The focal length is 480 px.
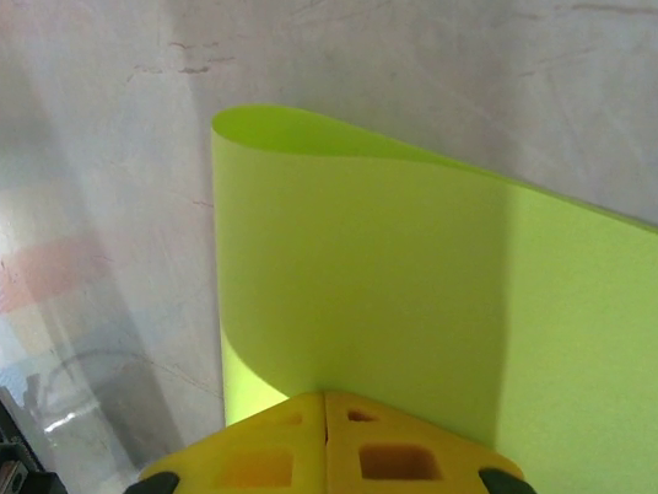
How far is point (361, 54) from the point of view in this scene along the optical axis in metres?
0.065

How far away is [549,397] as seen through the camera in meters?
0.061

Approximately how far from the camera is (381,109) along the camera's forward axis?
66 millimetres

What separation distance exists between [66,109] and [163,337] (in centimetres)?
7.1

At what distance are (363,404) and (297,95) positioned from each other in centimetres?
5.3

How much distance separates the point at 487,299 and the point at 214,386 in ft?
0.284

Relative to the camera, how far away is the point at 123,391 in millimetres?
179

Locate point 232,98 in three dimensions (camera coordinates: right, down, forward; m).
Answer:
(-0.017, -0.027, 0.086)

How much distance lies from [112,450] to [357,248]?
19.8 centimetres

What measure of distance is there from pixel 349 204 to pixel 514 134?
0.025m

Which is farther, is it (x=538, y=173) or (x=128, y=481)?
(x=128, y=481)

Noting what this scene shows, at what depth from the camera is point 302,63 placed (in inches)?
2.86

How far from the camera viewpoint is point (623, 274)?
0.167 ft

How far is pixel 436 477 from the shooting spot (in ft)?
0.215

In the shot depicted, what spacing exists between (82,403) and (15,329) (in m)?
0.095

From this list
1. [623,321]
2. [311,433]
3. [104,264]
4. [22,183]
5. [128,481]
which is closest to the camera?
[623,321]

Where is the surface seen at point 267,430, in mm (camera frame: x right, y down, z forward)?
(-10, 29, 76)

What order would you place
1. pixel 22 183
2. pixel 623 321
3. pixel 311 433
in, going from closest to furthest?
pixel 623 321, pixel 311 433, pixel 22 183

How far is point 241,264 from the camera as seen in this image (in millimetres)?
92

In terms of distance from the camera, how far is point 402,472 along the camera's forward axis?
0.240 feet

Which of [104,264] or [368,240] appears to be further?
[104,264]

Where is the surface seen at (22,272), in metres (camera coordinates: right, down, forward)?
(-0.148, 0.012, 0.229)

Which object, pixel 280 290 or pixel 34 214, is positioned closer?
pixel 280 290
